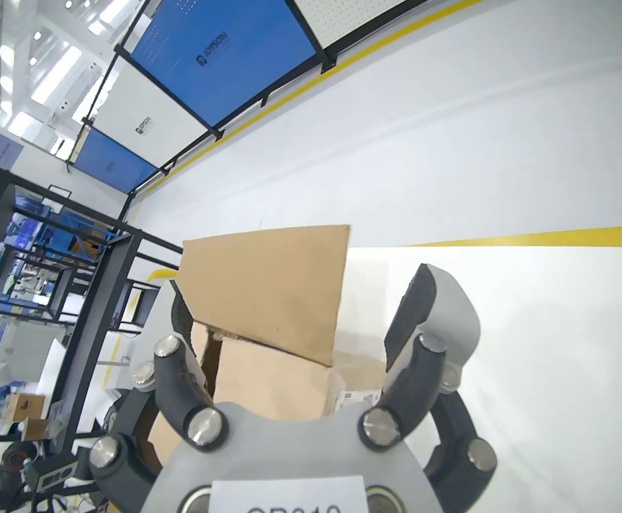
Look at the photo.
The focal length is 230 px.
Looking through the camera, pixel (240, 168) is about 213 centimetres away.
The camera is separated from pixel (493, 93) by 96 centimetres.
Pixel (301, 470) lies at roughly 5 centimetres from the camera.
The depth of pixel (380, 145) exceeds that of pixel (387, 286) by 92 centimetres.
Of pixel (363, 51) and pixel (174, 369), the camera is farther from pixel (363, 51).
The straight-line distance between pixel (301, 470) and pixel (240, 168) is 231 centimetres.
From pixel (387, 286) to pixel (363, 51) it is 208 centimetres.
